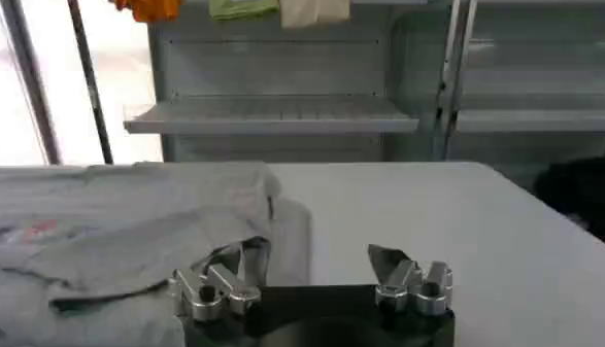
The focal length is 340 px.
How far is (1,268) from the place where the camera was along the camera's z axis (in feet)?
0.930

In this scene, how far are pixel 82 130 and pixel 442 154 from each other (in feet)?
5.372

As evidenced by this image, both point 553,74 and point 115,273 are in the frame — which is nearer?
point 115,273

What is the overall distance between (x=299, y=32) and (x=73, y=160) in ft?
4.306

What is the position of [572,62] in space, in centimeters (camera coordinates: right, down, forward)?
(107.8, -44.3, 137.3)

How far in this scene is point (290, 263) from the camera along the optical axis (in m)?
0.292

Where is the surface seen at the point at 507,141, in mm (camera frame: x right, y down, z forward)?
(869, -135, 1448)

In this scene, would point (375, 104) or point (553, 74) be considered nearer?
point (375, 104)

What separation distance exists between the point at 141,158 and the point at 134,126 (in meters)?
0.709

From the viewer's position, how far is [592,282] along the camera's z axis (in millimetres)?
269

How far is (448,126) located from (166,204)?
817mm

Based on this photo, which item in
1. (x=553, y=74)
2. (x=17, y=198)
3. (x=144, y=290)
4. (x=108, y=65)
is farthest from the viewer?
(x=108, y=65)

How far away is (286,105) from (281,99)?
0.314ft

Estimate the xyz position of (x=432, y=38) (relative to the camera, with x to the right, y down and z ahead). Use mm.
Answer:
(379, -393, 1008)

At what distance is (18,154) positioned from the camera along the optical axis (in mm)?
1732

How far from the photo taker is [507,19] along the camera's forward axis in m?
1.311

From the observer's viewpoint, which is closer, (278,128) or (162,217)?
(162,217)

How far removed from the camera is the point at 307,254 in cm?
30.4

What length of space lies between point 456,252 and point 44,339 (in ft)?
1.059

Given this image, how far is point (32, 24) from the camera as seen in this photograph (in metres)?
1.506

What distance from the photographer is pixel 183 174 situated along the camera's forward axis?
483mm

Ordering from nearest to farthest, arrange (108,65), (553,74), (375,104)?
1. (375,104)
2. (553,74)
3. (108,65)

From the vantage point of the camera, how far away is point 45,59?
5.094 feet
